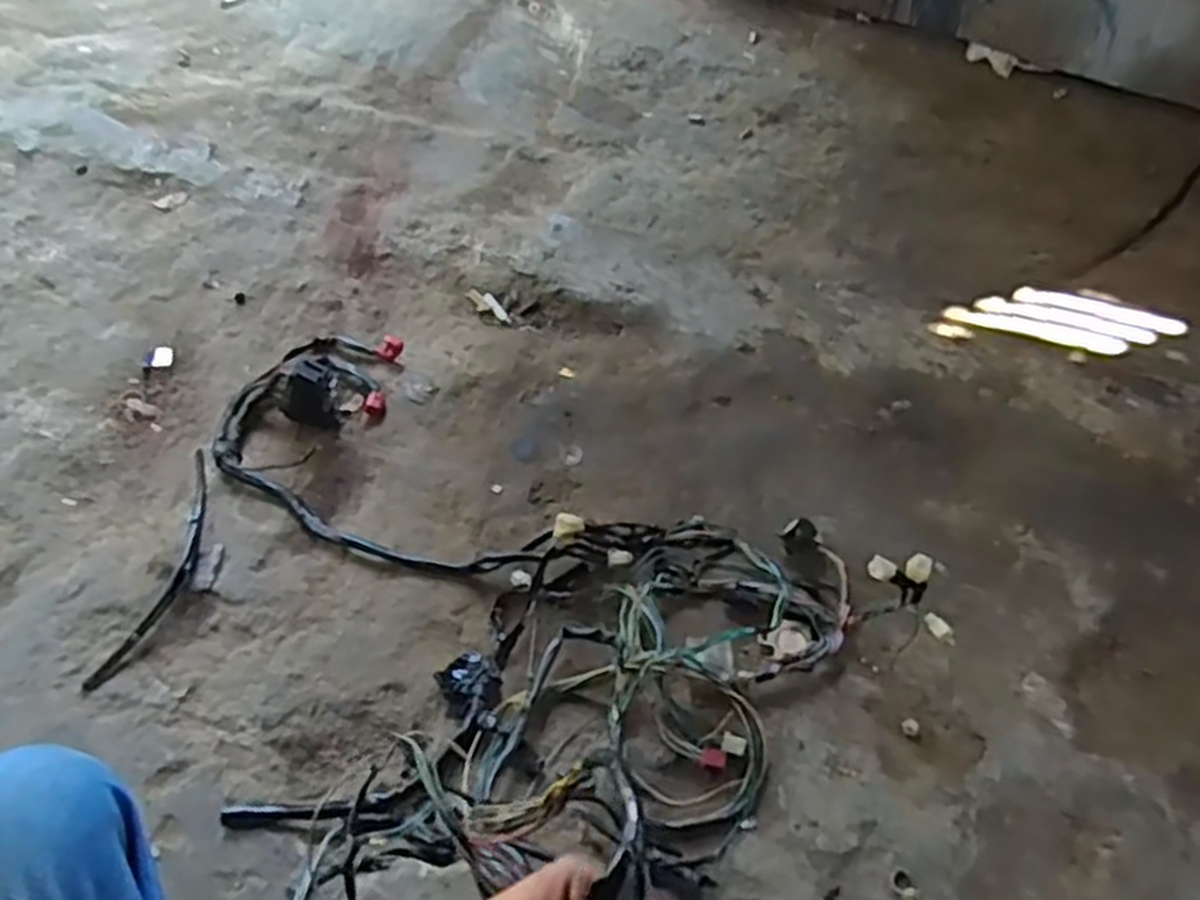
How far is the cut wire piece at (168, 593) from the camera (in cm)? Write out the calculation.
Edges: (204, 453), (86, 693)
Actual span ≈ 27.2 cm
Span in the image = sqrt((204 - 86)^2 + (693 - 453)^2) = 267 px
Focal length ≈ 910 px
Depth = focal length * actual span / span in the image = 910 * 27.2 / 267 = 92.7 cm
